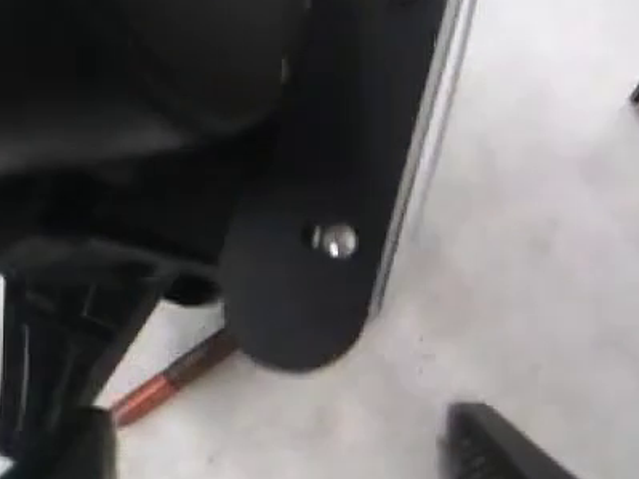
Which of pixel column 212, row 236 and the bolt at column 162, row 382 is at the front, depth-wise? Pixel column 212, row 236
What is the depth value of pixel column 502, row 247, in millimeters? ~261 millimeters
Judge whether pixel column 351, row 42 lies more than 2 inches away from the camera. Yes
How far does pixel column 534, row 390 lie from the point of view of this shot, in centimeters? ~25.6 centimeters
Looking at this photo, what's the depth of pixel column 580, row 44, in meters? ~0.261 meters
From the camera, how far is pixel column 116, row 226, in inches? ~6.0 inches
